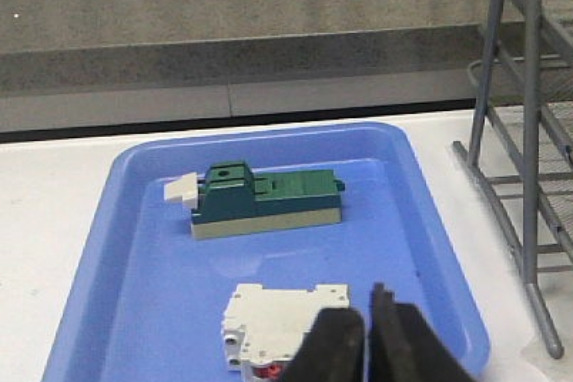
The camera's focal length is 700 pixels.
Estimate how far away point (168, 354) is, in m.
0.45
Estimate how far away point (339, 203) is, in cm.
56.1
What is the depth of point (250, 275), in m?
0.52
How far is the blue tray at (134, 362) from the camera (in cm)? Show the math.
Real size: about 25.8 cm
Opposite edges: (69, 297), (450, 245)
Size in the image = sqrt((450 - 69)^2 + (297 - 245)^2) = 385 px
Distance from the camera = focal length * real size / size in the image = 700 * 25.8 / 385 = 46.9 cm
